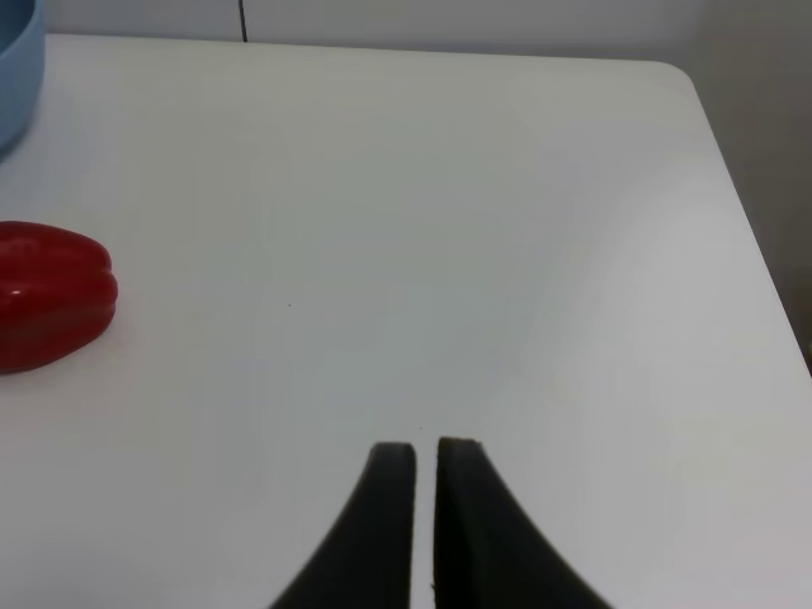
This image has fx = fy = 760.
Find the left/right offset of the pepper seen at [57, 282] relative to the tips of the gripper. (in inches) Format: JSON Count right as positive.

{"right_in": -7.1}

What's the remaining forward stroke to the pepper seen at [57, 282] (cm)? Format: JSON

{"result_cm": 27.0}

